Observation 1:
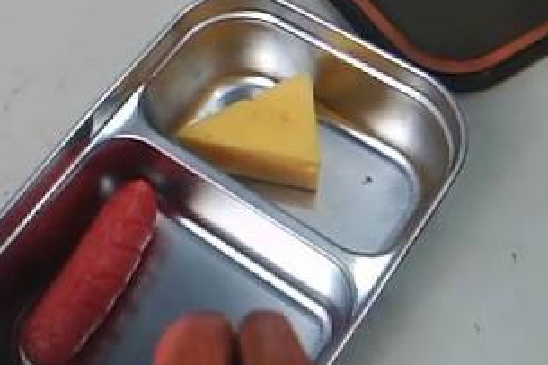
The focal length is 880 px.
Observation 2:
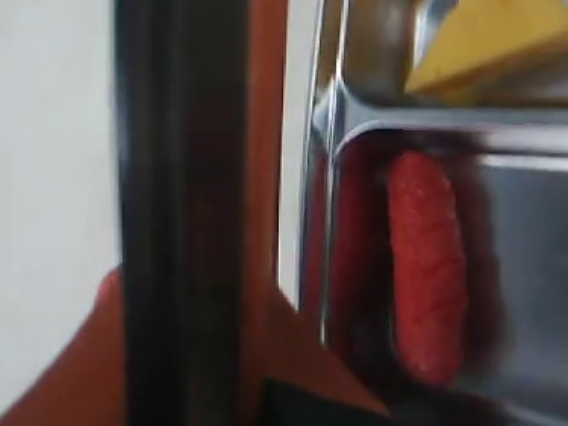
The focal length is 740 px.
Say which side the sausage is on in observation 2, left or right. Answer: right
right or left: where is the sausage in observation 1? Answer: left
